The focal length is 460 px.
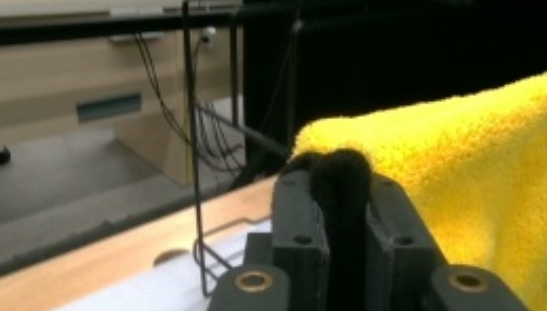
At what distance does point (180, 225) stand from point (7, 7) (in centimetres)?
94.6

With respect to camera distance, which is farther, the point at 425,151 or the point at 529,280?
the point at 529,280

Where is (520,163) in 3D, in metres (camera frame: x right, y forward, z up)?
(0.084, 0.153, -0.003)

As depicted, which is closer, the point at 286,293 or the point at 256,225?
the point at 286,293

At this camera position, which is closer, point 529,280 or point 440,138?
point 440,138

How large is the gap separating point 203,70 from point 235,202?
1.142 metres

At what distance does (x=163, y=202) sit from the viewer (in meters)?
1.711

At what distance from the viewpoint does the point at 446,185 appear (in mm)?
126

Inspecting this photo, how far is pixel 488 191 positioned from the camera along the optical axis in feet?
0.488

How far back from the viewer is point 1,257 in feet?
4.504

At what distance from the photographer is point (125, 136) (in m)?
2.093

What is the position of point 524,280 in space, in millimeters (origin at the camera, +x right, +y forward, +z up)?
(93, 163, -46)

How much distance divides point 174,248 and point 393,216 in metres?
0.460

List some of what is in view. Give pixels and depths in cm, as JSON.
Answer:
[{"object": "yellow towel", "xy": [497, 172], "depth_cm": 14.8}]

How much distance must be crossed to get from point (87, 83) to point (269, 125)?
57.6 centimetres

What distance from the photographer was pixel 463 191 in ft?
0.440

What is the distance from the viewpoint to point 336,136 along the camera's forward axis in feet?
0.329

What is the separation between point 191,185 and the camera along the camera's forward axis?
182.5 cm
